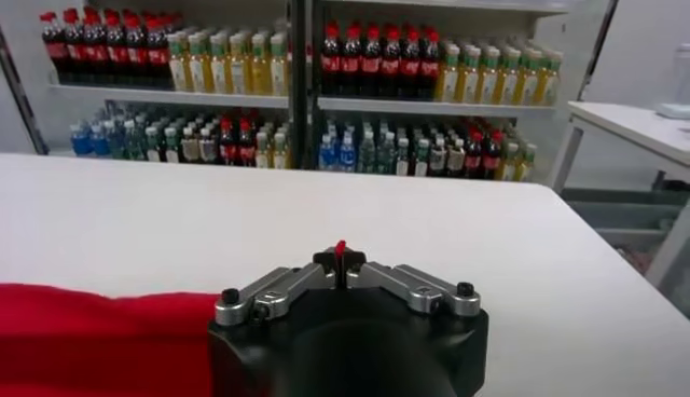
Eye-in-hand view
> Report the depth difference of pixel [51, 205] with respect to pixel [26, 262].
(A) 0.09 m (B) 0.16 m
(A) 0.09 m
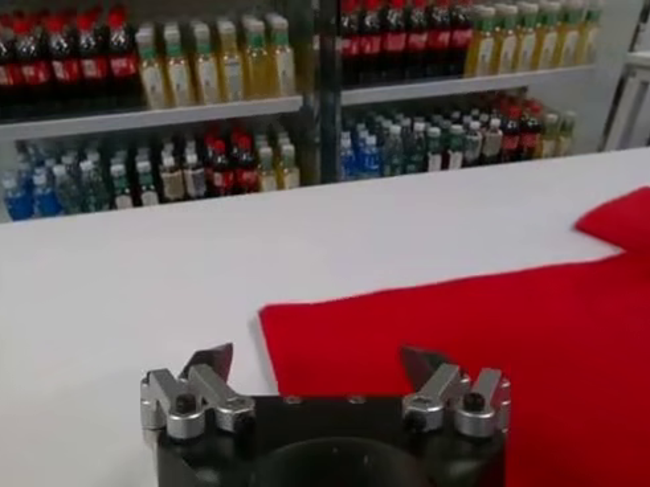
> Report the depth difference of pixel [159, 142] with respect to pixel [223, 52].
(A) 0.22 m (B) 0.11 m
(A) 0.22 m
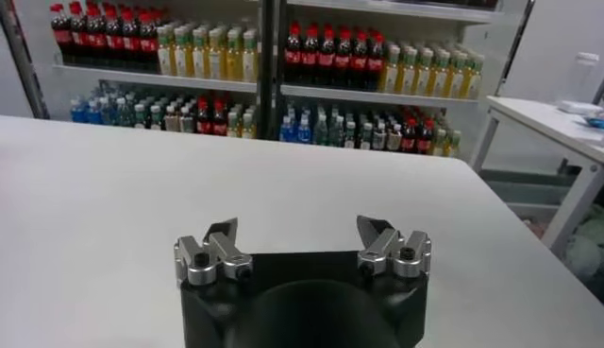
> Report the depth difference of pixel [26, 215] with respect to pixel [59, 279].
(A) 0.08 m (B) 0.04 m
(A) 0.08 m
